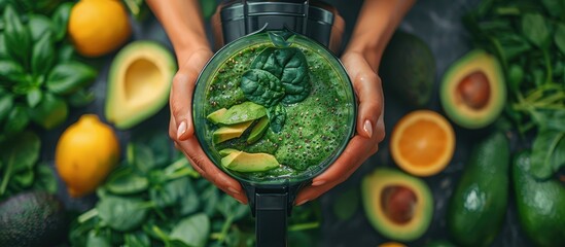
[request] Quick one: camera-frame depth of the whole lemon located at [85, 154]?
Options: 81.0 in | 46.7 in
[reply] 46.7 in
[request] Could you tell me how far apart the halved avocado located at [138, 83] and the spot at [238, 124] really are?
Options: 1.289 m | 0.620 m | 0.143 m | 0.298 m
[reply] 0.298 m
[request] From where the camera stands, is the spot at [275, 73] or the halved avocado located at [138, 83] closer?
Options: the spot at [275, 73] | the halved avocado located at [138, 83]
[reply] the spot at [275, 73]
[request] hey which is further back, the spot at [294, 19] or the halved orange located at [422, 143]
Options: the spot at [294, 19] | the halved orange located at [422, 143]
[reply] the halved orange located at [422, 143]
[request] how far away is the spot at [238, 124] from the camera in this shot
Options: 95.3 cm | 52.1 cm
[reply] 95.3 cm
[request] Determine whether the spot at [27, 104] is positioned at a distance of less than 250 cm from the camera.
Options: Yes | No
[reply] Yes
